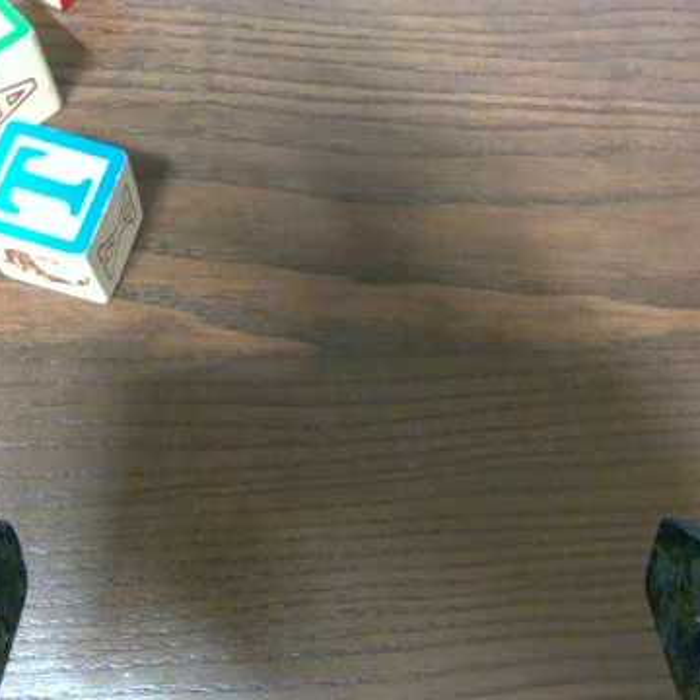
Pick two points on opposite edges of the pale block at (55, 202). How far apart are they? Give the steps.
Physical size ≈ 4.0 cm
Edges: (31, 283), (75, 136)
Size in the image = √((75 - 31)² + (283 - 136)²) = 153 px
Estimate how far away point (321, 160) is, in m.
0.197
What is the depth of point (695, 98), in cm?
22.4
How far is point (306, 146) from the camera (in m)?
0.198
